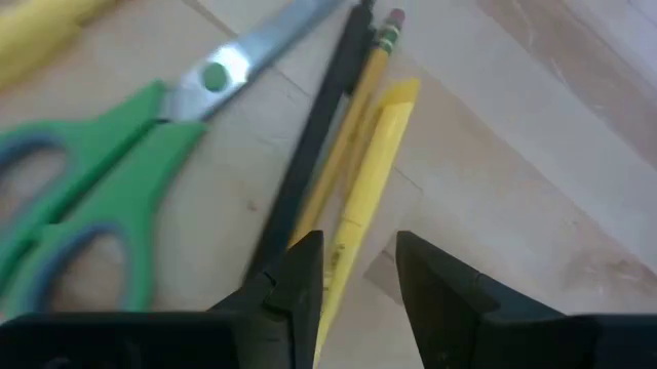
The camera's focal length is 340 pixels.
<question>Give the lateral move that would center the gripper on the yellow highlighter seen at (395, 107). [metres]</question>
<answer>0.016 m right.</answer>
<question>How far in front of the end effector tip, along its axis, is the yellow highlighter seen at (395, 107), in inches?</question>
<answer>About 1.5 in.</answer>
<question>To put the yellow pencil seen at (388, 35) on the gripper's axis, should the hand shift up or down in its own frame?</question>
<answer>Up.</answer>
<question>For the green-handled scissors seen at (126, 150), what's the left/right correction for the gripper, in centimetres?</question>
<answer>8.2 cm left.</answer>
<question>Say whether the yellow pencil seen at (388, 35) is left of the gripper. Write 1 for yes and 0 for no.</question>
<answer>0</answer>
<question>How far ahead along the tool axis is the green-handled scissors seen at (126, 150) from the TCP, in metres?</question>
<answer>About 0.018 m.</answer>
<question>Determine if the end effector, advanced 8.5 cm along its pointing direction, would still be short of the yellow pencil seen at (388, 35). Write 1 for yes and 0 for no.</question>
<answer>0</answer>
